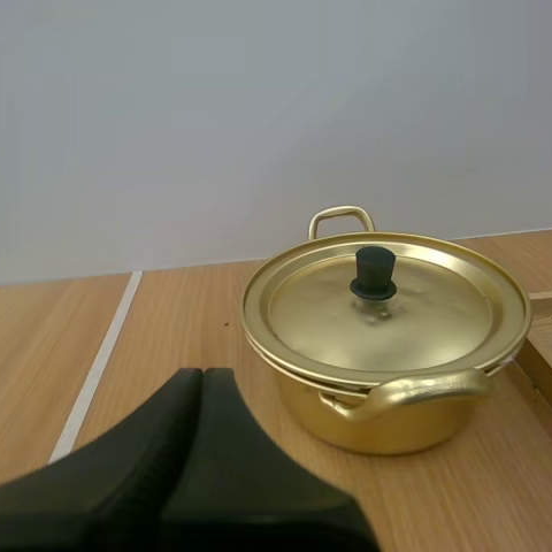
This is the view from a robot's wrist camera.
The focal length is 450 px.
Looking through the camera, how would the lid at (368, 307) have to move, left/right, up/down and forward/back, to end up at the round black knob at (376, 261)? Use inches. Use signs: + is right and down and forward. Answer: [0, -1, 0]
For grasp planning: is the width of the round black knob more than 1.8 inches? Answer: Nope
